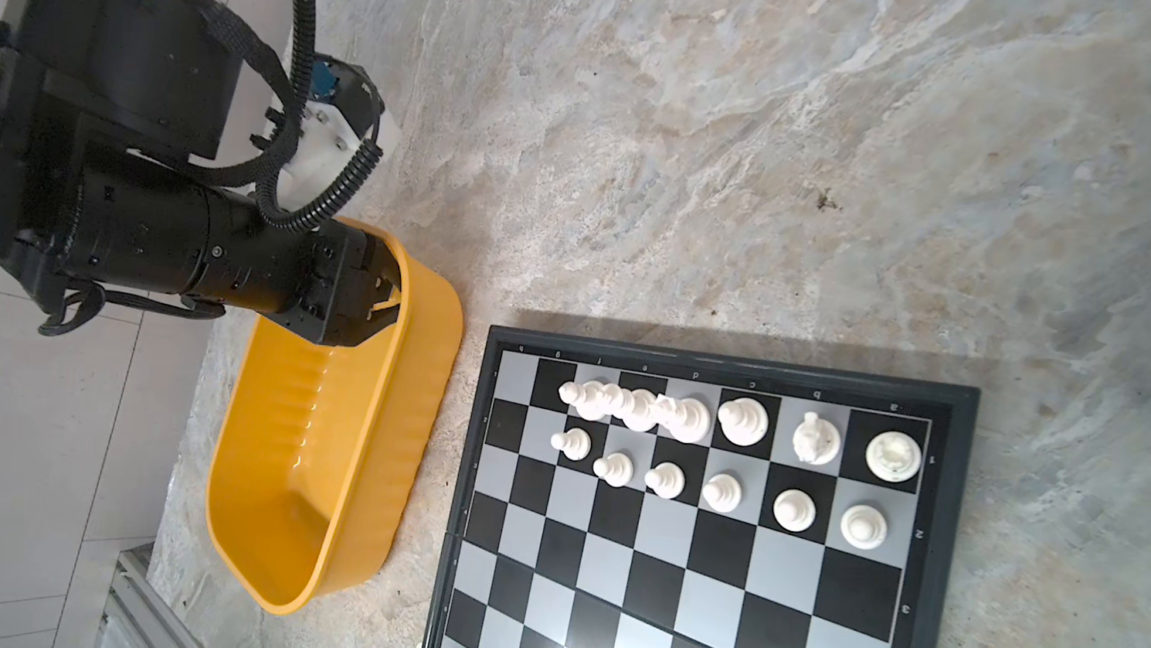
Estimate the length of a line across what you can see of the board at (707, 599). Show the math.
Physical size ≈ 25.2 cm
Opposite edges: (442, 554), (936, 639)
Apparent size = √((936 − 442)² + (639 − 554)²) = 501 px
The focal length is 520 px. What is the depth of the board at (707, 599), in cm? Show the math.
Depth = focal length × physical size ÷ apparent size = 520 × 25.2 ÷ 501 = 26.2 cm
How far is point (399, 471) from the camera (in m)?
0.35
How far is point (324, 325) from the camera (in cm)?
29.7
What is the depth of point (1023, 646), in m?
0.20
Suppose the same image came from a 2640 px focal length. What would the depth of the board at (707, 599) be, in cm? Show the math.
Depth = focal length × physical size ÷ apparent size = 2640 × 25.2 ÷ 501 = 132.8 cm
